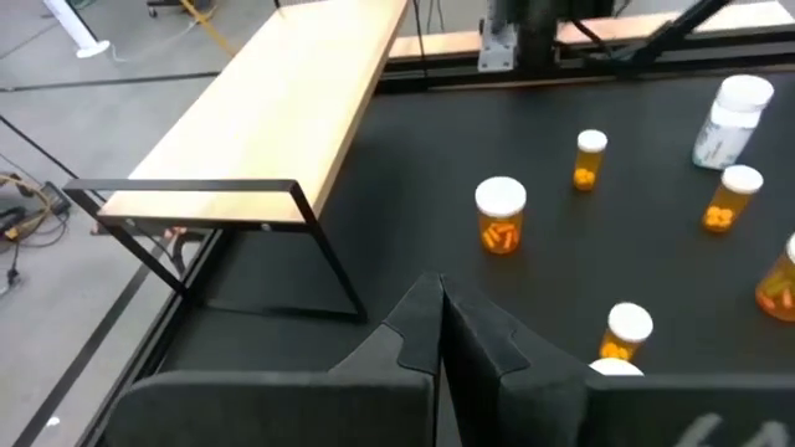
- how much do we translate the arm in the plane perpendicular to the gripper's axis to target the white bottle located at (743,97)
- Right by 0.312 meters, then up by 0.043 meters
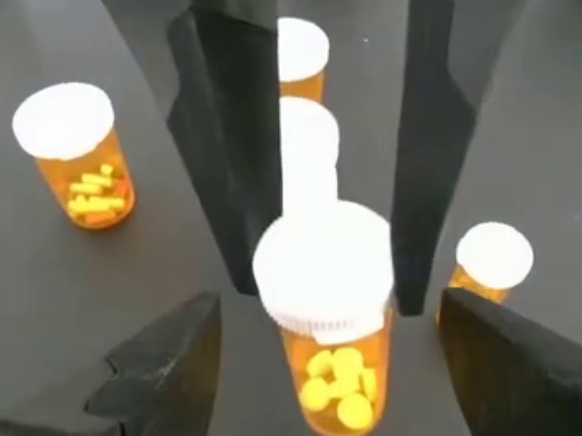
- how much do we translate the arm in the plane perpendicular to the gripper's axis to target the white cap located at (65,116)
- Left by 0.111 meters, then up by 0.012 meters
